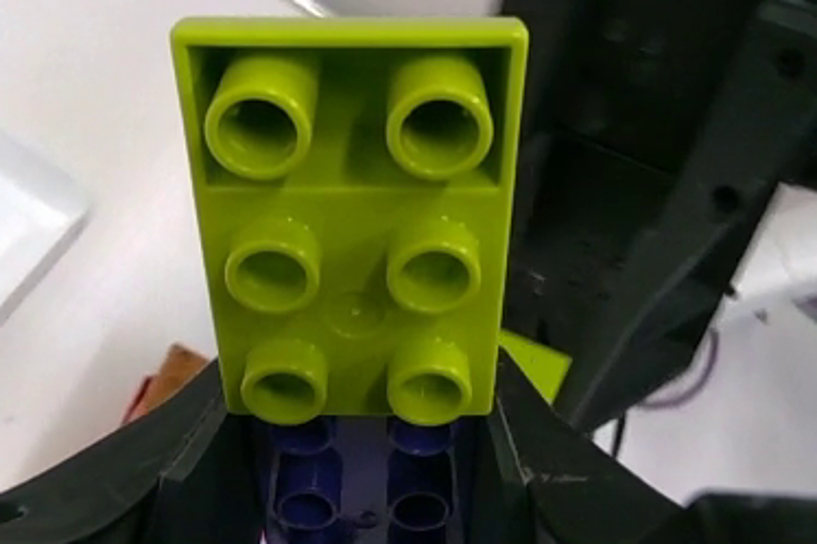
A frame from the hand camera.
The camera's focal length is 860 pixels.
[request] Can you estimate how wide the longer lime green brick at (352, 143) actually is in cm? Leave out the unit.
[reply] 3.3
[request] Where along the depth axis is the longer lime green brick at (352, 143), counting from the camera in cm? Leave out the unit.
[reply] 8.5
